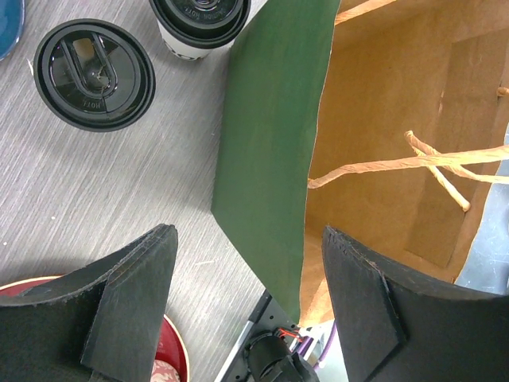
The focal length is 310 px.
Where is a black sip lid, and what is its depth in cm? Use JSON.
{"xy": [94, 76], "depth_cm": 24.2}
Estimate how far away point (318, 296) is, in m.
0.172
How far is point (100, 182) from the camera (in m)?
0.365
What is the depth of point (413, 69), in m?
0.246
